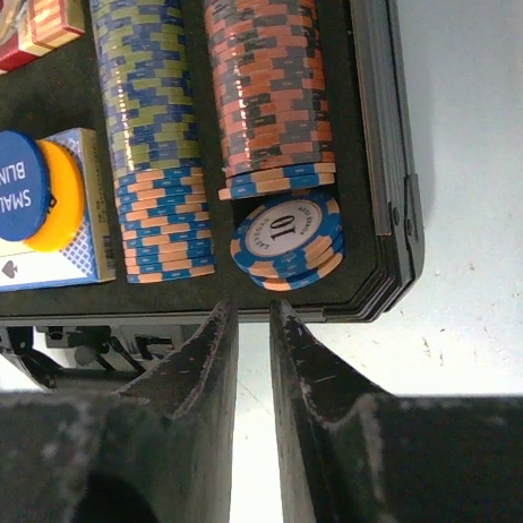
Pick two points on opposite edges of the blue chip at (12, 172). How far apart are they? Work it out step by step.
Actual size ≈ 4.8 cm
Edges: (7, 130), (20, 241)
Apparent size = √((20 − 7)² + (241 − 130)²) = 112 px
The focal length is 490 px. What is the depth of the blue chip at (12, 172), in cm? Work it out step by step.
Depth = focal length × actual size ÷ apparent size = 490 × 4.8 ÷ 112 = 21.0 cm
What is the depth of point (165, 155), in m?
0.174
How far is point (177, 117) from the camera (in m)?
0.176
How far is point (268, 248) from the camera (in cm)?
16.4
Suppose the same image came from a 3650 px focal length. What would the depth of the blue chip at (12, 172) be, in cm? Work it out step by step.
Depth = focal length × actual size ÷ apparent size = 3650 × 4.8 ÷ 112 = 156.4 cm
